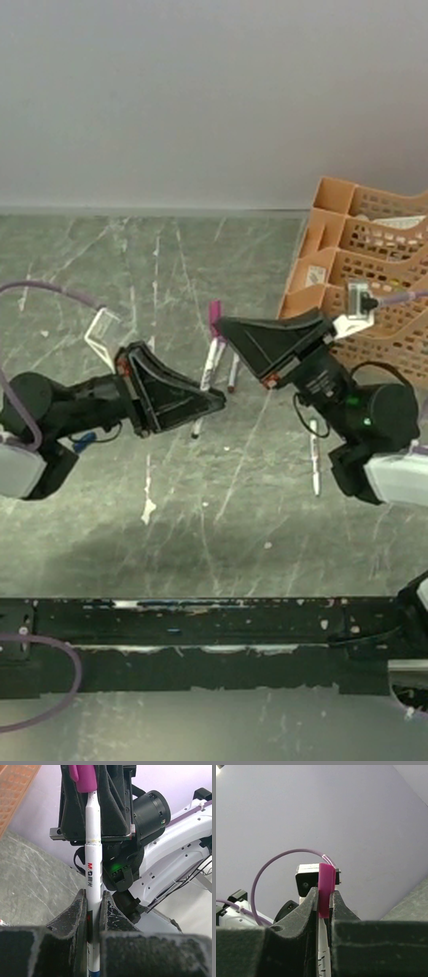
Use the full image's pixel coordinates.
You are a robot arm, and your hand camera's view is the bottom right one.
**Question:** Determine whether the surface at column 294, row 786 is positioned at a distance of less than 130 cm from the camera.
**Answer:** yes

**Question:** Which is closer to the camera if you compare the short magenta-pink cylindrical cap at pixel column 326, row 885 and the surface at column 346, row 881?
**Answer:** the short magenta-pink cylindrical cap at pixel column 326, row 885

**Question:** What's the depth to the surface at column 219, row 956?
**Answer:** 3.4 cm

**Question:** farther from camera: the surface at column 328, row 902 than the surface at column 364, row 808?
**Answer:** no

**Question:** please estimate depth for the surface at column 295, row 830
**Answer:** 76.8 cm

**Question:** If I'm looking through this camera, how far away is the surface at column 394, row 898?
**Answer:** 77.7 cm

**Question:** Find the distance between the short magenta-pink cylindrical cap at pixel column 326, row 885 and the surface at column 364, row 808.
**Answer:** 69.5 cm

